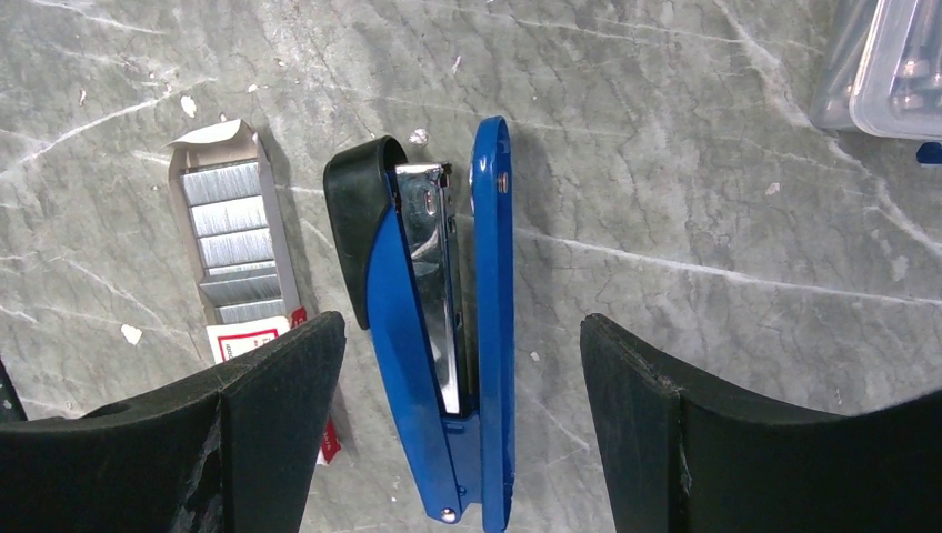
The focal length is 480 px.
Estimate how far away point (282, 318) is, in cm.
18.9
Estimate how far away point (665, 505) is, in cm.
8.1
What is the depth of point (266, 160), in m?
0.19
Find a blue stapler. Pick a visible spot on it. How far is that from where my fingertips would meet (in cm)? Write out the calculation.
Where the fingertips would meet: at (461, 324), depth ≈ 14.9 cm
Blue stapler: at (446, 372), depth ≈ 17.5 cm
Forward = object depth − fingertip depth = 17.5 − 14.9 = 2.6 cm
Right of the fingertips ≈ -0.7 cm
Down from the fingertips ≈ 2.1 cm
Total distance = √(forward² + right² + down²) = √(2.6² + (-0.7)² + 2.1²) = 3.4 cm
